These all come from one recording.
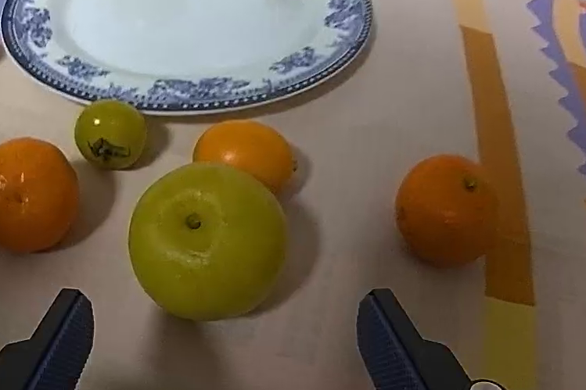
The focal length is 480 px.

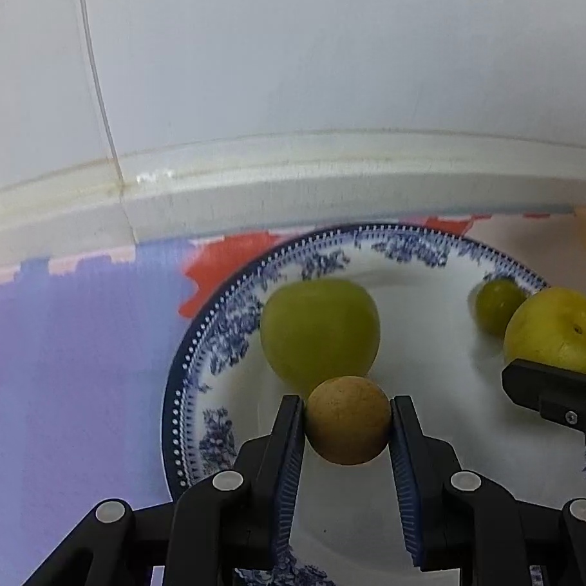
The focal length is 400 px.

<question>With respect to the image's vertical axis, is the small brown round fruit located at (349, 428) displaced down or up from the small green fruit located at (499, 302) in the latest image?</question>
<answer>down</answer>
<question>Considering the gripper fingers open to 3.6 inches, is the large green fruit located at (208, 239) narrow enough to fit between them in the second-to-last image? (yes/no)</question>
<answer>yes</answer>
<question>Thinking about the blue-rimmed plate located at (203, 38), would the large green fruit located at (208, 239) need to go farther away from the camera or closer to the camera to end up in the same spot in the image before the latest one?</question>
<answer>farther</answer>
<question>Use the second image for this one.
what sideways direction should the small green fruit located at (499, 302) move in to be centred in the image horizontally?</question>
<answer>left</answer>
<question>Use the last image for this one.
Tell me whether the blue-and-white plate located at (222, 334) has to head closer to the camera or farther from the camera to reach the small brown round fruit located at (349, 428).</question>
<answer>closer</answer>
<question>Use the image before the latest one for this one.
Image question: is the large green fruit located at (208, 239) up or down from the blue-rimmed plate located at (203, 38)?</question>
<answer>down</answer>
